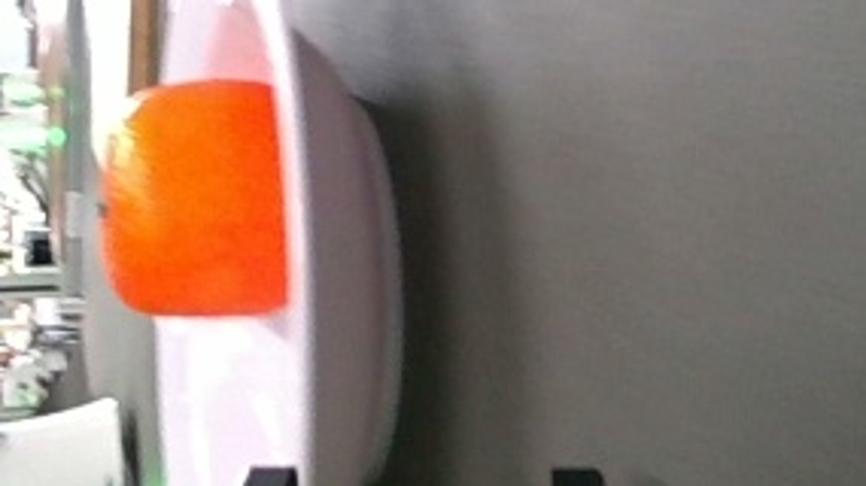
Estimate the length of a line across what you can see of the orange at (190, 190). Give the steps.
Physical size ≈ 6.0 cm
Opposite edges: (186, 84), (196, 315)
Apparent size = sqrt((196 - 186)^2 + (315 - 84)^2) = 231 px
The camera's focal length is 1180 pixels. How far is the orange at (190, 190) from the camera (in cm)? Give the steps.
Depth = focal length * physical size / apparent size = 1180 * 6.0 / 231 = 30.6 cm
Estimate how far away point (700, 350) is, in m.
0.15
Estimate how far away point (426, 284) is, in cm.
25.2
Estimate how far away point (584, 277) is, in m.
0.18
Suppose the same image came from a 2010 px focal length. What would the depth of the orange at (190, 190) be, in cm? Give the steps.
Depth = focal length * physical size / apparent size = 2010 * 6.0 / 231 = 52.2 cm
